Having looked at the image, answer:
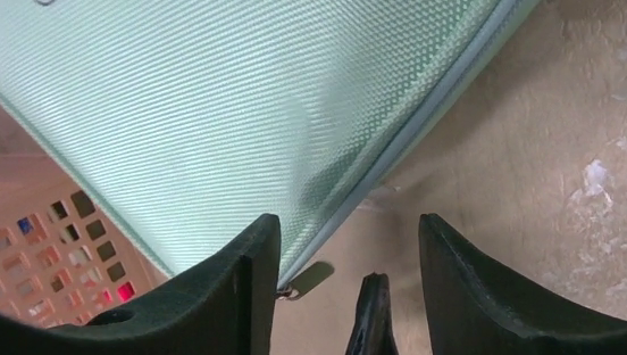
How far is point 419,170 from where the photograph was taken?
0.786 ft

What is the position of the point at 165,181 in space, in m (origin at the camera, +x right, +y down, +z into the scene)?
(-0.060, 0.002, 0.207)

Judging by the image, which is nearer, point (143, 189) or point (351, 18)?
point (351, 18)

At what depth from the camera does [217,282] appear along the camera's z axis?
0.093m

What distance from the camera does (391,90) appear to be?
14.5cm

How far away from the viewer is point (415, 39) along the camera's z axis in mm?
136

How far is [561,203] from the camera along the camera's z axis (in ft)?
0.668

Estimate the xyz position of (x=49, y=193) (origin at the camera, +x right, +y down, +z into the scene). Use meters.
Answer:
(-0.198, 0.012, 0.386)

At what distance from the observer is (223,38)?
16.7cm

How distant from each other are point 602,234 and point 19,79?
10.29 inches

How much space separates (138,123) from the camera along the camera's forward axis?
0.201m

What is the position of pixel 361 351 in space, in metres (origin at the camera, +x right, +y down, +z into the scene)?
(0.020, 0.070, 0.198)

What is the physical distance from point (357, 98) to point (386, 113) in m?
0.010

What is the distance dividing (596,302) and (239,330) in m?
0.187

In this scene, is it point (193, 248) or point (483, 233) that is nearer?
point (193, 248)

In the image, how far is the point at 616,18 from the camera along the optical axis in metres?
0.164

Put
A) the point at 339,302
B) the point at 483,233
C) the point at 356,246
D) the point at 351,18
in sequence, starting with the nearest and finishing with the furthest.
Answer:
1. the point at 351,18
2. the point at 483,233
3. the point at 356,246
4. the point at 339,302

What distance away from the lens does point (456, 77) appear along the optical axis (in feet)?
0.451

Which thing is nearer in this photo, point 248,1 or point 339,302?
point 248,1

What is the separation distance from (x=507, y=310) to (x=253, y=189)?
0.123 metres

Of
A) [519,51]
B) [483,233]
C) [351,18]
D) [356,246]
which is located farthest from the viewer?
[356,246]

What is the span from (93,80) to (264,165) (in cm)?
8.2

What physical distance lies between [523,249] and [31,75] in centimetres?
23.3
